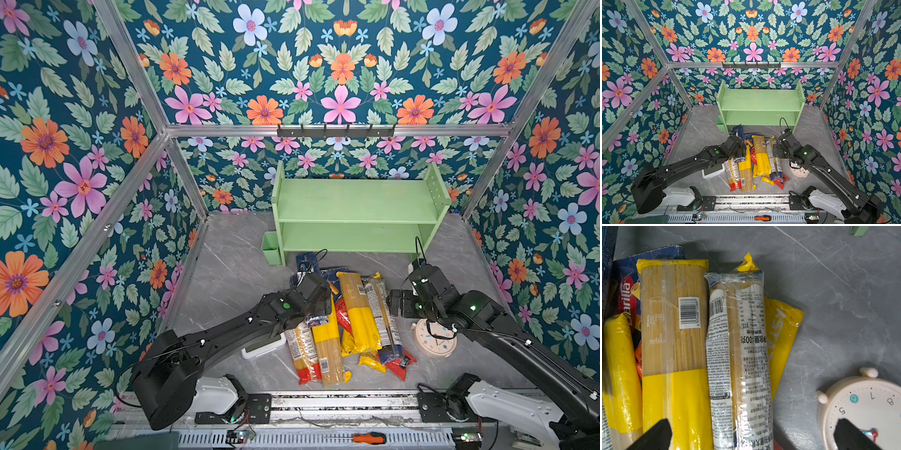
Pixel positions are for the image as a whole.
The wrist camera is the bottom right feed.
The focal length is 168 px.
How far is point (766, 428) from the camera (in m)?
0.192
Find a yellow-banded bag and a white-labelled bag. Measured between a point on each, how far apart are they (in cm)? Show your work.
Yellow-banded bag: at (672, 342), depth: about 19.5 cm
White-labelled bag: at (735, 355), depth: about 19.5 cm
Gap across the image: about 7.4 cm
Depth gap = 19.5 - 19.5 = 0.0 cm
Straight-line distance = sqrt(gap across the image^2 + depth gap^2) = sqrt(7.4^2 + 0.0^2) = 7.4 cm
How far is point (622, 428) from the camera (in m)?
0.226
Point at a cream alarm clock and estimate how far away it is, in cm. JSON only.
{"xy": [877, 420], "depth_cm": 20.6}
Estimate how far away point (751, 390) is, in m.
0.190
